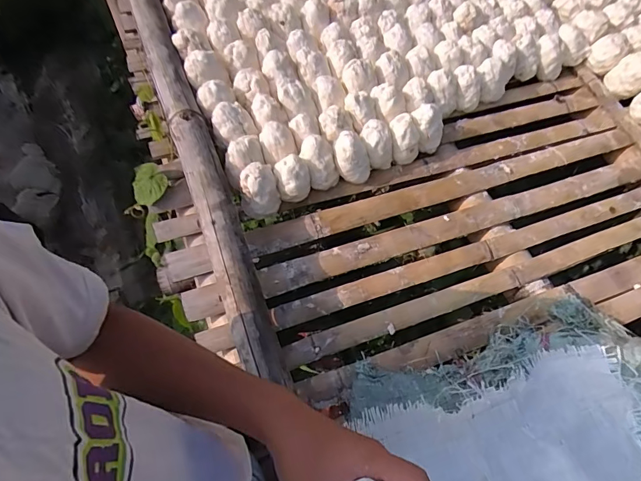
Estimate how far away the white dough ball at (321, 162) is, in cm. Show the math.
Opposite edges: (308, 135), (330, 188)
Real size ≈ 10.5 cm
Size in the image = sqrt((330 - 308)^2 + (188 - 135)^2) = 57 px
Focal length ≈ 400 px
Distance from the camera = focal length * real size / size in the image = 400 * 10.5 / 57 = 73.7 cm
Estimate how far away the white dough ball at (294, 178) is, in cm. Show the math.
Opposite edges: (287, 155), (299, 202)
Real size ≈ 8.4 cm
Size in the image = sqrt((299 - 287)^2 + (202 - 155)^2) = 49 px
Distance from the camera = focal length * real size / size in the image = 400 * 8.4 / 49 = 68.6 cm
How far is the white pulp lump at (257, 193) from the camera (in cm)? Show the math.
Opposite edges: (259, 162), (259, 219)
Real size ≈ 9.9 cm
Size in the image = 219 - 162 = 57 px
Distance from the camera = focal length * real size / size in the image = 400 * 9.9 / 57 = 69.5 cm
